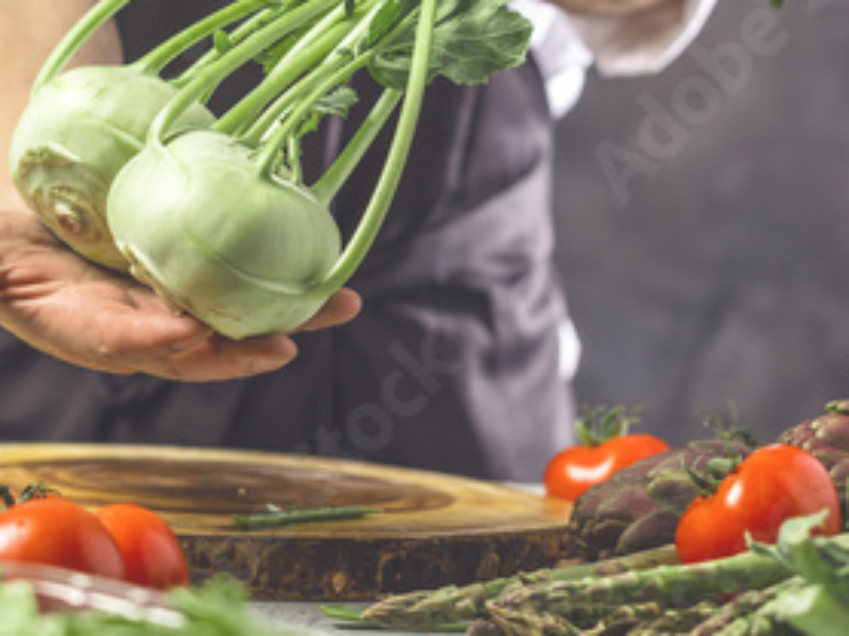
1. What's the overall length of the red tomato near (758, 502)? (Unit: meters)
0.062
